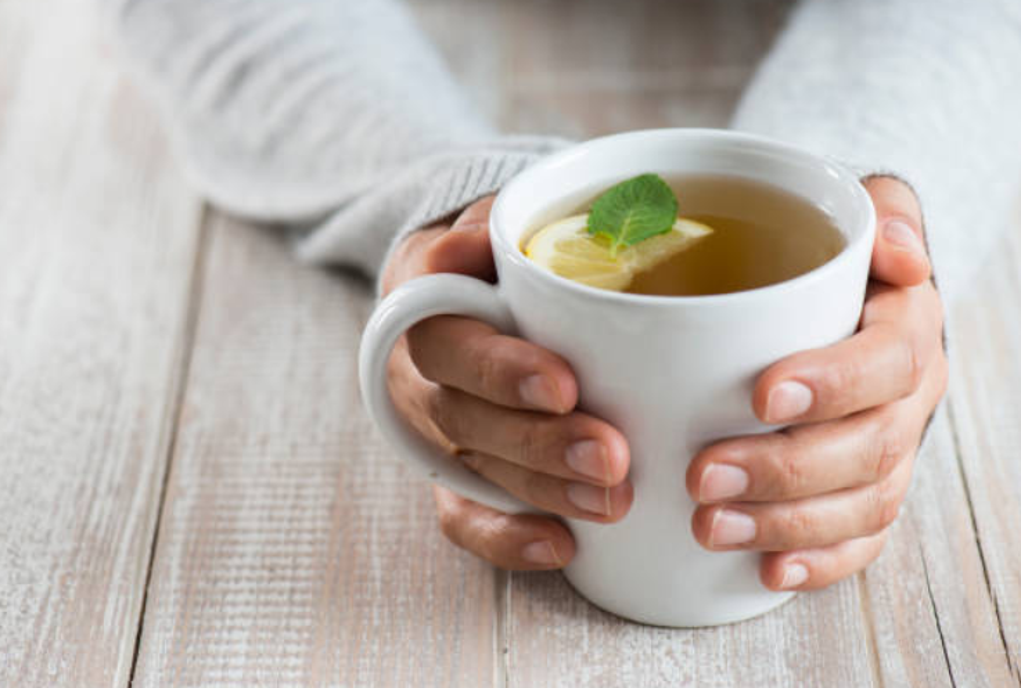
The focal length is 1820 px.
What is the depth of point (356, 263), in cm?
63.5
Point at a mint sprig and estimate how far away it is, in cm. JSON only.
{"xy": [633, 211], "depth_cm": 46.1}
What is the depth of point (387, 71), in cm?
66.6
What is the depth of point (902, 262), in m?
0.459
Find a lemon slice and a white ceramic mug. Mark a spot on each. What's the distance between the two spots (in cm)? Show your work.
Lemon slice: at (596, 255), depth ≈ 45.8 cm
White ceramic mug: at (646, 361), depth ≈ 42.4 cm
Difference across the image ≈ 2.8 cm
Depth difference = 45.8 - 42.4 = 3.4 cm
Straight-line distance = sqrt(difference across the image^2 + depth difference^2) = sqrt(2.8^2 + 3.4^2) = 4.4 cm
